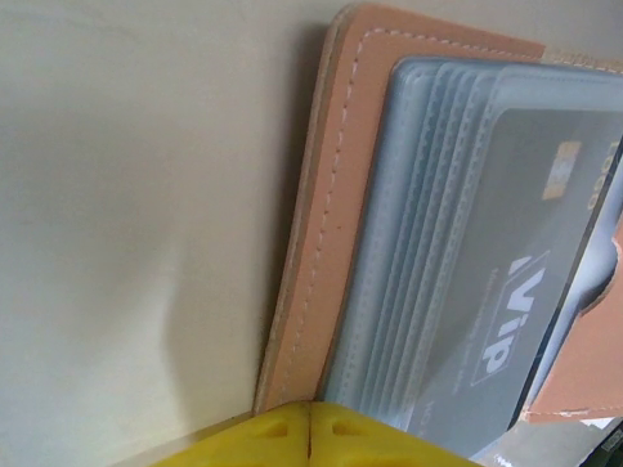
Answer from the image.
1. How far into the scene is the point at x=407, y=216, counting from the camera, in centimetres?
7.3 cm
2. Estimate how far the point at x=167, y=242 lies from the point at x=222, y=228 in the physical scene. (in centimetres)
0.8 cm
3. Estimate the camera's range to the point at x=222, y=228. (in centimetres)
6.6 cm
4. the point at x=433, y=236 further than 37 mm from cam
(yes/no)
yes
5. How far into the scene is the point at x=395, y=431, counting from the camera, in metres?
0.077 m
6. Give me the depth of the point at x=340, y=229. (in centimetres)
7.1 cm
